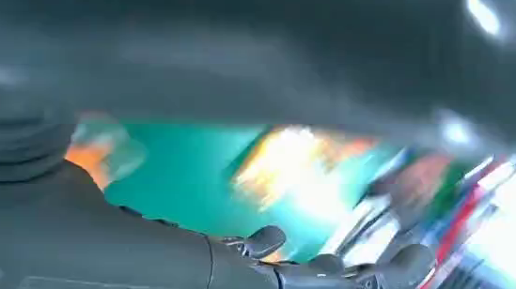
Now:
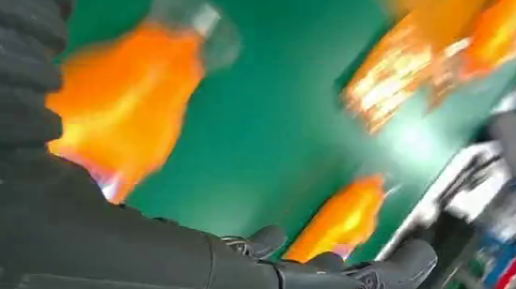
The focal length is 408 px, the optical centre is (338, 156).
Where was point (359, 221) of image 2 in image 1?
hidden
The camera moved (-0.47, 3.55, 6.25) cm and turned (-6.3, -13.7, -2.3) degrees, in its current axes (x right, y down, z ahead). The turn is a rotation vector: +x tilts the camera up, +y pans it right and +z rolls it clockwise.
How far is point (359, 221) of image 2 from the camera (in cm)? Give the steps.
In image 1: hidden, so can't triangulate
Estimated depth: about 54.3 cm
